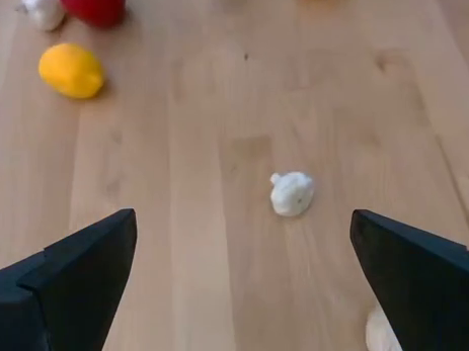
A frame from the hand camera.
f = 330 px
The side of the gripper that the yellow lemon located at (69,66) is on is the left.
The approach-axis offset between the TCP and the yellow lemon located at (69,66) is 22.3 cm.
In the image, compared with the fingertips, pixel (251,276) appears lower.
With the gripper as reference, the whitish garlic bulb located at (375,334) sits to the right.
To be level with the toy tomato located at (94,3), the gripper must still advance 27.5 cm.
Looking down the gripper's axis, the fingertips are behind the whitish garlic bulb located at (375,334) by 6.2 cm.
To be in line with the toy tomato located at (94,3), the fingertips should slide 13.7 cm to the left.
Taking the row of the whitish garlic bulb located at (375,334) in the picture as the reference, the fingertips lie above it.
